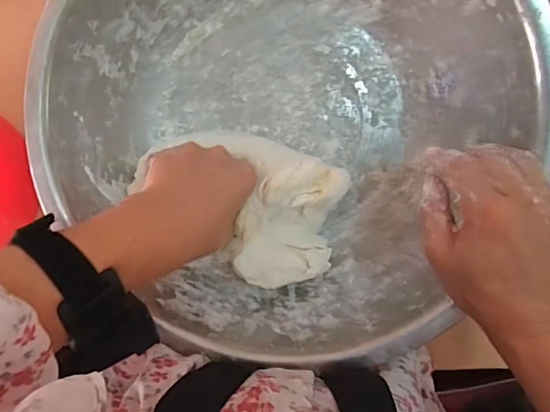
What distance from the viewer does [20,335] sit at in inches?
7.42

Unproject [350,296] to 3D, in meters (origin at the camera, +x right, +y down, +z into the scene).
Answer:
(0.059, 0.071, 0.390)

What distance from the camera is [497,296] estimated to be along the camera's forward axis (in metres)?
0.287

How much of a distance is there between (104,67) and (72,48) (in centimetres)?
4.1

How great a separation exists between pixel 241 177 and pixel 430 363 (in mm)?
246

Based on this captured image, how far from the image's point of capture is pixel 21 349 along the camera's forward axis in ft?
0.640

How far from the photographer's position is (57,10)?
304 mm

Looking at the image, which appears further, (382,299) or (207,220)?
(382,299)

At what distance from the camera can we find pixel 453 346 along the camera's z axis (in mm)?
446

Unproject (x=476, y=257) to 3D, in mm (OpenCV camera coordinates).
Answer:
(116, 29, 287)

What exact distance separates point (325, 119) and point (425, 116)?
0.265 feet

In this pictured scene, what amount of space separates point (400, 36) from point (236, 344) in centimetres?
27.6

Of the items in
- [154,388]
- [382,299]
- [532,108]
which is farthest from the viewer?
[382,299]

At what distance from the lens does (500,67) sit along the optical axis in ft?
1.091

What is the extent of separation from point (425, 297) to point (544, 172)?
0.370 feet

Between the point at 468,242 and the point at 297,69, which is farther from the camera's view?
the point at 297,69

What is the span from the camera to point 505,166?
0.986 feet

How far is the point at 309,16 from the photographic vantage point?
1.294 ft

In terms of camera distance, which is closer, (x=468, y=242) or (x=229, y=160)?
(x=468, y=242)

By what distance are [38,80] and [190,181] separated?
0.128 m

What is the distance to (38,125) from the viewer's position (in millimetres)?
319

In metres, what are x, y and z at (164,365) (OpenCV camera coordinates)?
(-0.068, 0.096, 0.289)

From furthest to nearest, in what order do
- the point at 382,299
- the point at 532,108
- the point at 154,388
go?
the point at 382,299, the point at 532,108, the point at 154,388
